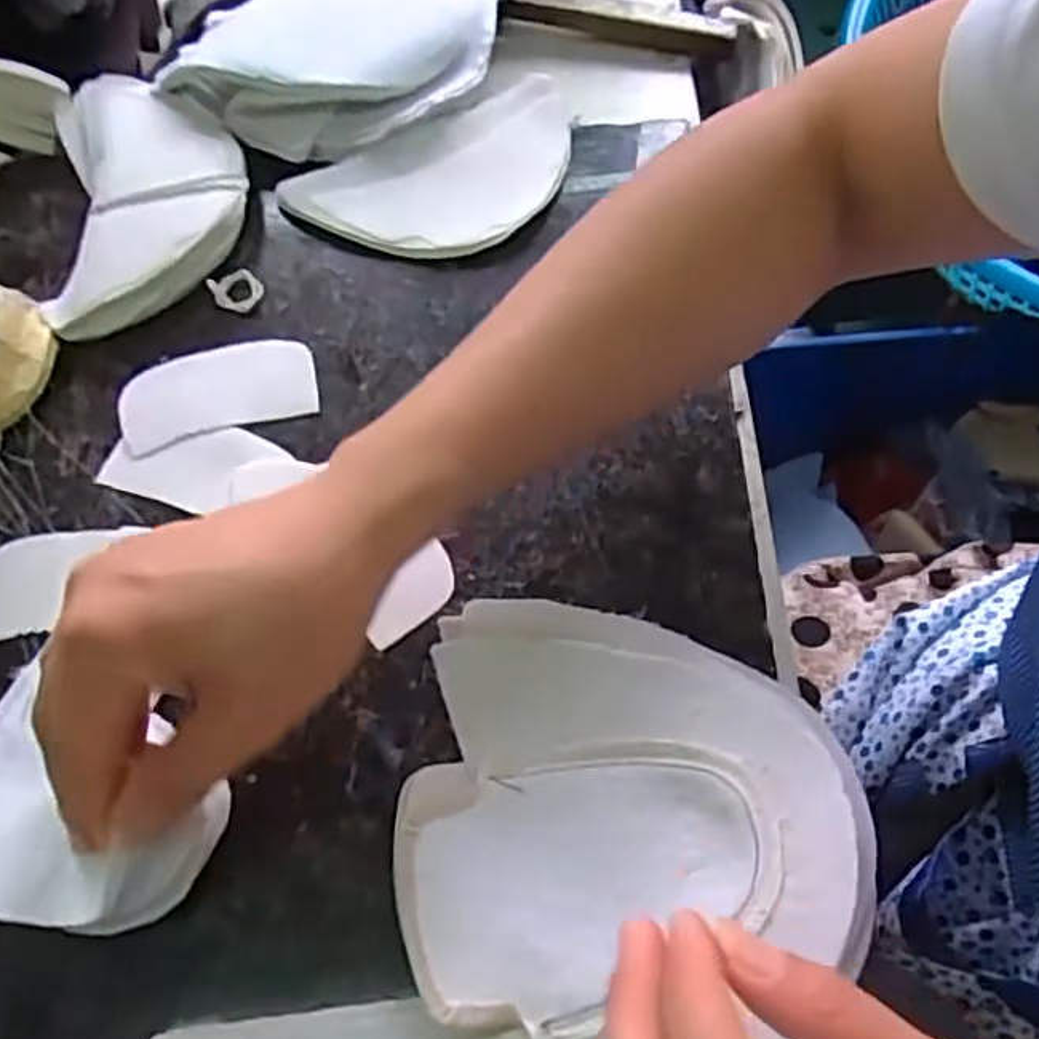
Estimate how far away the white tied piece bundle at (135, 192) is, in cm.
44.3
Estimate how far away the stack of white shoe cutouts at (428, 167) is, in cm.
45.4
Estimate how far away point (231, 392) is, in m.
0.409
